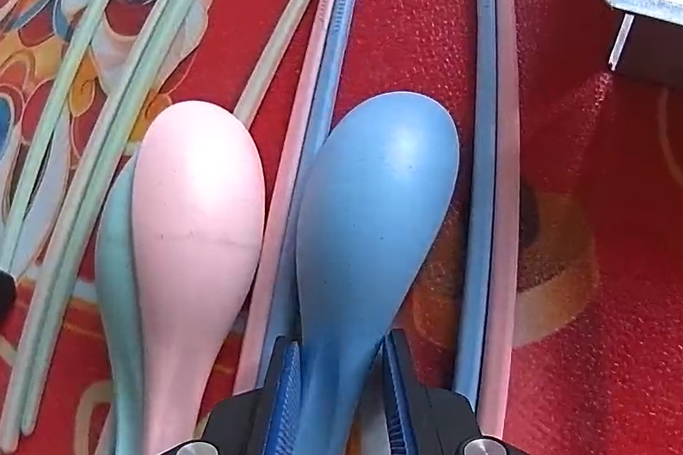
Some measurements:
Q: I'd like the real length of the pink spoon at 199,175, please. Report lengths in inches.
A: 3.3 in.
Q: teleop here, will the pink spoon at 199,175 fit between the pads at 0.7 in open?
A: No.
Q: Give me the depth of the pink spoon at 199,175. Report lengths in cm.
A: About 12.6 cm from the camera.
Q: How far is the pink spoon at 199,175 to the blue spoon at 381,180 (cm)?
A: Just about 4.6 cm.
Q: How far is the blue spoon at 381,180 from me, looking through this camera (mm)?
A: 107 mm or so.
